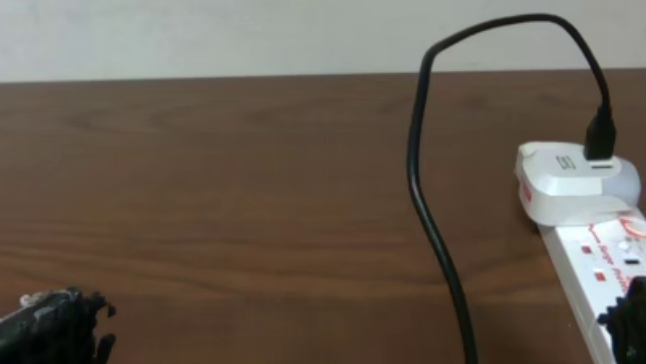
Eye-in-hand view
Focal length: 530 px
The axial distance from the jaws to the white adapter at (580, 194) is 21.4 cm.
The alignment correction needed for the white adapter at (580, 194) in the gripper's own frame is 14.7 cm right and 9.4 cm down.
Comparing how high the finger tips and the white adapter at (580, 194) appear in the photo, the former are lower.
